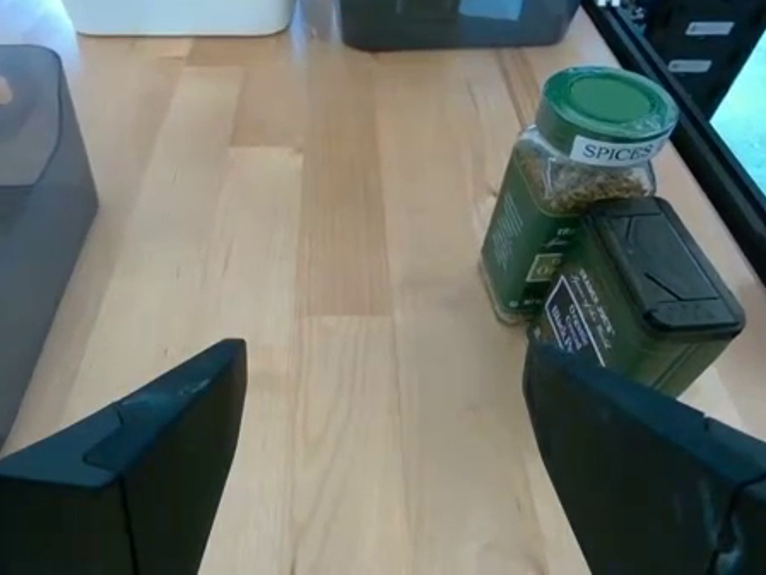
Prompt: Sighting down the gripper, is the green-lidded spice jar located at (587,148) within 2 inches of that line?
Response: no

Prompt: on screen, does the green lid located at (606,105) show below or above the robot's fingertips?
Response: above

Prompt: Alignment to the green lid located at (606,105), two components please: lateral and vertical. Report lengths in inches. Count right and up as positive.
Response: [3.4, 1.8]

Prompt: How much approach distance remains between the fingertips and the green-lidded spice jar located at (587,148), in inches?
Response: 3.7

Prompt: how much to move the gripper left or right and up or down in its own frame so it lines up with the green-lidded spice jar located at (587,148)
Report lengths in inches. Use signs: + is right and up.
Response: [3.1, 1.2]

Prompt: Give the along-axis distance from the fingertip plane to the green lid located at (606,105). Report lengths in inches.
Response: 4.1

